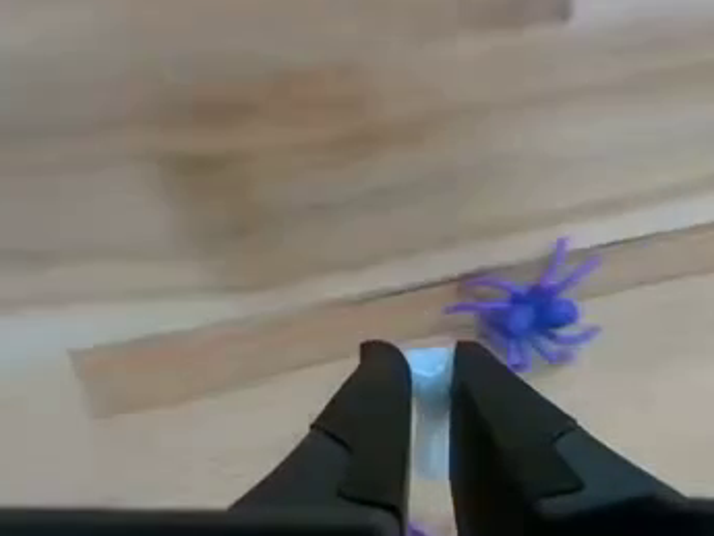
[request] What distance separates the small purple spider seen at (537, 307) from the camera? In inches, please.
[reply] Maybe 5.3 in.
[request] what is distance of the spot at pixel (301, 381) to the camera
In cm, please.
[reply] Close to 13.4 cm.
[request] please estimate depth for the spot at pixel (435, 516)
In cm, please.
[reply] About 15.6 cm from the camera.
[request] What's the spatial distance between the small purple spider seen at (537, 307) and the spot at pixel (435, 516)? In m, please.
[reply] Around 0.057 m.
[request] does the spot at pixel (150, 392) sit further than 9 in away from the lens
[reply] No
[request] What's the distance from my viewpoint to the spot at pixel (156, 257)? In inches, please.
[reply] Roughly 4.6 in.
